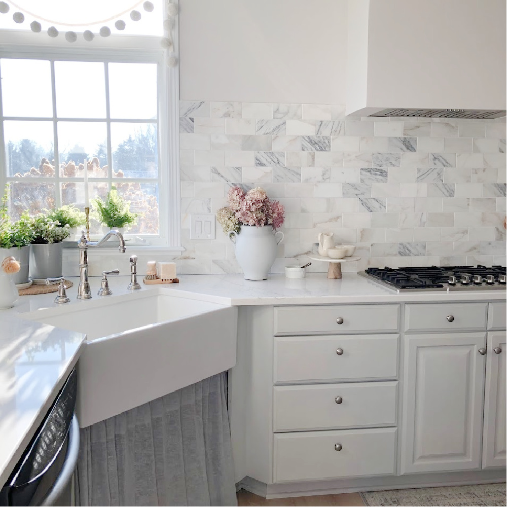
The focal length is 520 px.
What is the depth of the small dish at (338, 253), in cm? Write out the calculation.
Opposite edges: (327, 253), (346, 253)
Actual size ≈ 9.5 cm
Size in pixels = 346 - 327 = 19 px
Distance = focal length * actual size / size in pixels = 520 * 9.5 / 19 = 260.0 cm
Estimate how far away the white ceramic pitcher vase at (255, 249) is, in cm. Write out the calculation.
Opposite edges: (228, 236), (283, 236)
Actual size ≈ 26.7 cm
Size in pixels = 283 - 228 = 55 px
Distance = focal length * actual size / size in pixels = 520 * 26.7 / 55 = 252.4 cm
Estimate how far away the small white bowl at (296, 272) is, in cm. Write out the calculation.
Opposite edges: (284, 272), (305, 272)
Actual size ≈ 10.4 cm
Size in pixels = 305 - 284 = 21 px
Distance = focal length * actual size / size in pixels = 520 * 10.4 / 21 = 257.5 cm
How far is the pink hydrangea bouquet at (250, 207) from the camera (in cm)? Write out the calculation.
Opposite edges: (216, 212), (284, 212)
Actual size ≈ 32.7 cm
Size in pixels = 284 - 216 = 68 px
Distance = focal length * actual size / size in pixels = 520 * 32.7 / 68 = 250.1 cm
